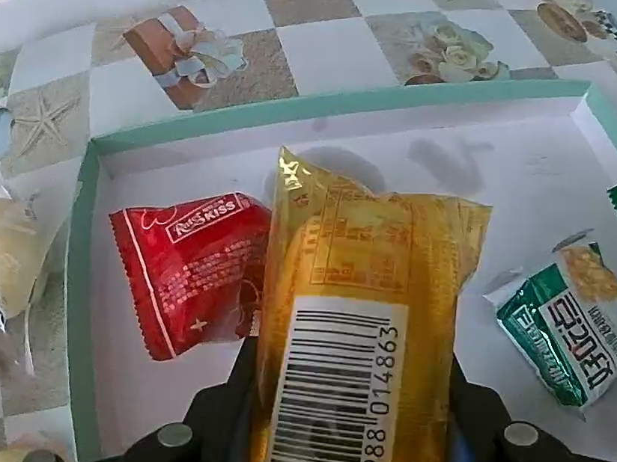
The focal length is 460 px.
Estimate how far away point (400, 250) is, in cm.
10.0
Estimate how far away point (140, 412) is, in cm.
16.3
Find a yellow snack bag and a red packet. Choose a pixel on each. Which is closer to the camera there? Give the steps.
Yellow snack bag: pixel (366, 276), depth: about 9.7 cm
Red packet: pixel (195, 256), depth: about 14.6 cm
Comparison: 9.7 < 14.6
Closer: yellow snack bag
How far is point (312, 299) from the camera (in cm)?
9.5
